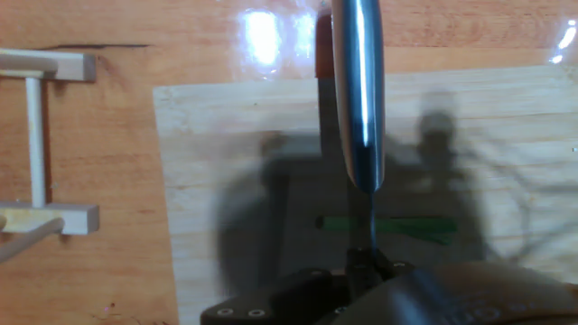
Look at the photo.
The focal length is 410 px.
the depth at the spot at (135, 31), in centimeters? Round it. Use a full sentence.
The distance from the camera to the spot at (135, 31) is 30 centimeters.
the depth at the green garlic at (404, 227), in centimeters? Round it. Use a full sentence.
The distance from the camera to the green garlic at (404, 227) is 31 centimeters.
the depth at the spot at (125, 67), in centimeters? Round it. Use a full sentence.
The distance from the camera to the spot at (125, 67) is 30 centimeters.
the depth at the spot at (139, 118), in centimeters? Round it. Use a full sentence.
The distance from the camera to the spot at (139, 118) is 31 centimeters.
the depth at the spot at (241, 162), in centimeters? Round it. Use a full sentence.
The distance from the camera to the spot at (241, 162) is 30 centimeters.
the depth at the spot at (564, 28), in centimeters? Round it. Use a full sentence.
The distance from the camera to the spot at (564, 28) is 31 centimeters.
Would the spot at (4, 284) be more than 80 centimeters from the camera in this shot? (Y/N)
N
